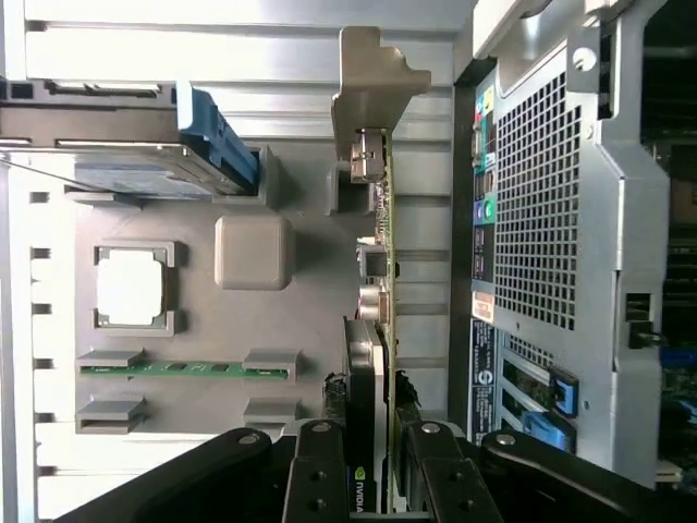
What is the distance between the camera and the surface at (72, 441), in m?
0.313

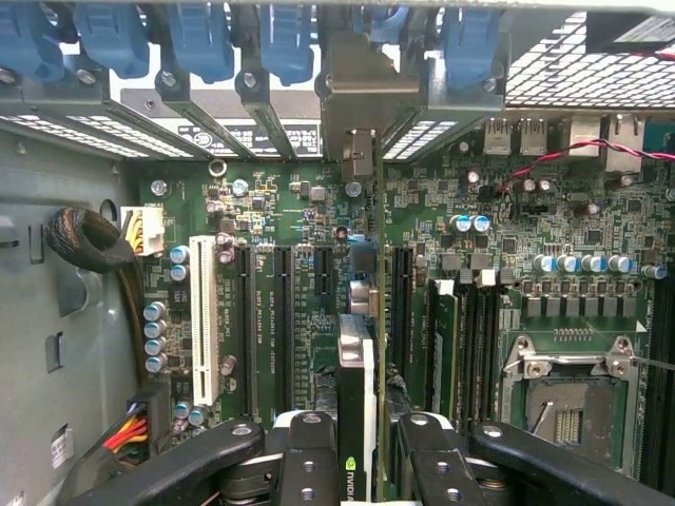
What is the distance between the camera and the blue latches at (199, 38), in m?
0.089

